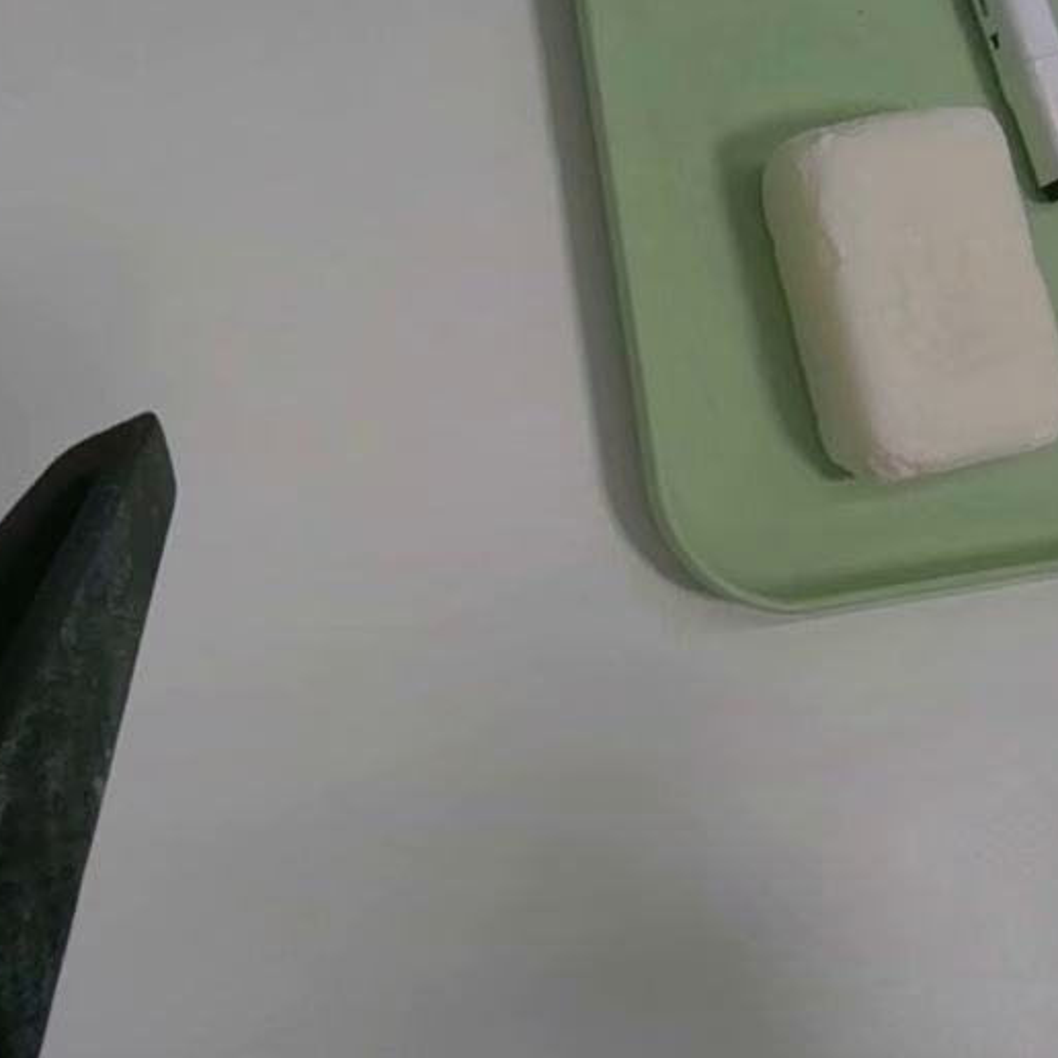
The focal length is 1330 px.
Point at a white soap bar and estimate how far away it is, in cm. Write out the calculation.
Position in the image: (919, 304)
Opposite edges: (872, 118), (959, 466)
Apparent size = sqrt((959 - 872)**2 + (466 - 118)**2) = 359 px
Actual size ~ 8.4 cm
Distance = focal length * actual size / apparent size = 1330 * 8.4 / 359 = 31.1 cm
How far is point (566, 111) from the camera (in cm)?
32.0
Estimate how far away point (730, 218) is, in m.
0.327
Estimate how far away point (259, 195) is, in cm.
29.5
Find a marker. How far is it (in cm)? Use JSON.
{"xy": [1028, 68], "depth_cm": 34.3}
